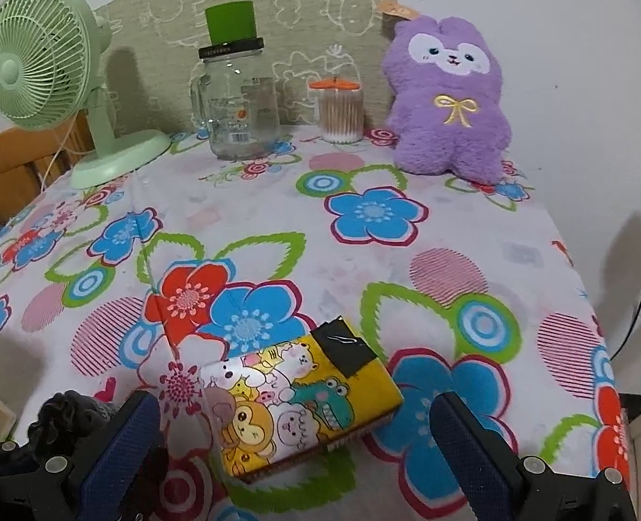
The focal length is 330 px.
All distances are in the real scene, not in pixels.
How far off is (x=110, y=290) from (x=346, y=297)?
169mm

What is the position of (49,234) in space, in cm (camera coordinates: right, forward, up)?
(-31.0, 28.6, 4.2)

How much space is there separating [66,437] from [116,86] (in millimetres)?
610

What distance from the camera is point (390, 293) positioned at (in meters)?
0.19

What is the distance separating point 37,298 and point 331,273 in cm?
24.7

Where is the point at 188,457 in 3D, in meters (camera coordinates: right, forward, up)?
(-0.058, 0.118, -0.087)

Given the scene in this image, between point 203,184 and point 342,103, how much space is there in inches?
7.22

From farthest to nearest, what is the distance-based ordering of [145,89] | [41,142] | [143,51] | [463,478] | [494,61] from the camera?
1. [41,142]
2. [145,89]
3. [143,51]
4. [494,61]
5. [463,478]

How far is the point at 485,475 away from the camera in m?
0.06

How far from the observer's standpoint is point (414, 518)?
9.7 cm

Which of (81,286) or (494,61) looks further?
(494,61)

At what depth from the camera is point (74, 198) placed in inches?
13.79

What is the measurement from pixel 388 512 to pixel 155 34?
62.4 centimetres

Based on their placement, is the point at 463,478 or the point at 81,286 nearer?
the point at 463,478

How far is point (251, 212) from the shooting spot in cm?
27.1

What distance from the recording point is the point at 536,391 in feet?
0.45

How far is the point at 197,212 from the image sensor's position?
0.913 feet

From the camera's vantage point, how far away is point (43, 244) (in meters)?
0.27

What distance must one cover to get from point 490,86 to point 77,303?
43.2 cm

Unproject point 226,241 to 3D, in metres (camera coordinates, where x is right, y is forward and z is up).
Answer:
(-0.070, 0.241, 0.016)

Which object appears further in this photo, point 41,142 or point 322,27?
point 41,142

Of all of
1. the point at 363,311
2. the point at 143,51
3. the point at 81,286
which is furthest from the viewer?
the point at 143,51

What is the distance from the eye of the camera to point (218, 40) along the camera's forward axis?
0.28m
